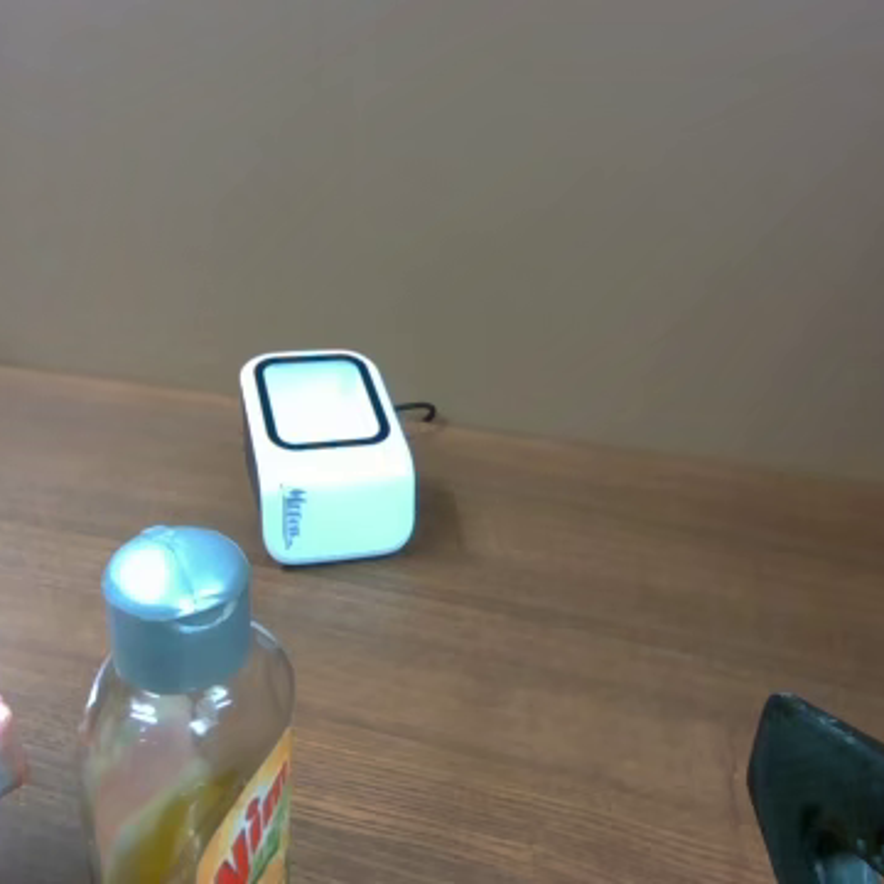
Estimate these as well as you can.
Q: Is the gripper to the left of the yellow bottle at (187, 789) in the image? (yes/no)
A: no
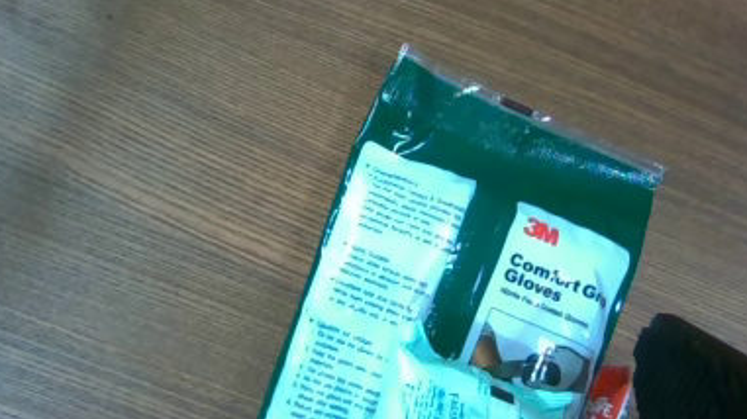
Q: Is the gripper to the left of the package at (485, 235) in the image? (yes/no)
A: yes
